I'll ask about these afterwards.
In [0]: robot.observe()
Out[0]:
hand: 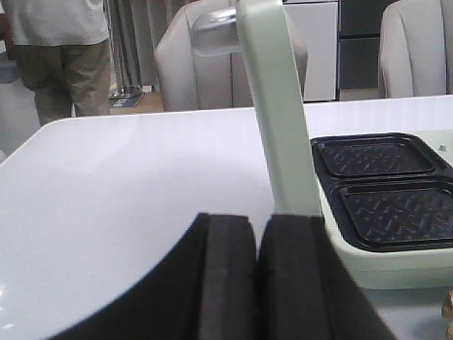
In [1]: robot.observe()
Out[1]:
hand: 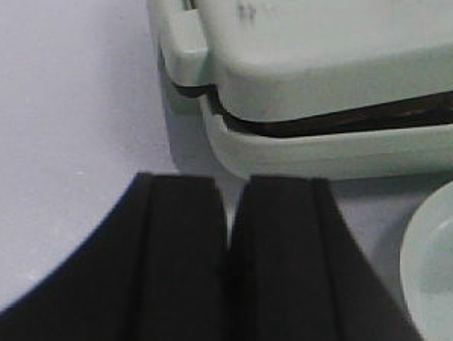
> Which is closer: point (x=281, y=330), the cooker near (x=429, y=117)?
Point (x=281, y=330) is closer.
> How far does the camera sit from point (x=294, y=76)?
Depth: 36.1 cm.
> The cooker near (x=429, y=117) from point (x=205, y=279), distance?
Close to 32.9 cm.
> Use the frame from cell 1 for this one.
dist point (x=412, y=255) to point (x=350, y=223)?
Close to 4.5 cm.
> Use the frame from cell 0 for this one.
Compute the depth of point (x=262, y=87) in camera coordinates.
Point (x=262, y=87) sits about 30.6 cm away.
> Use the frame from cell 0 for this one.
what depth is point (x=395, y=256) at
Depth: 35.3 cm.
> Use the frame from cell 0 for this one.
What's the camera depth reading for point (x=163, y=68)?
About 153.0 cm.
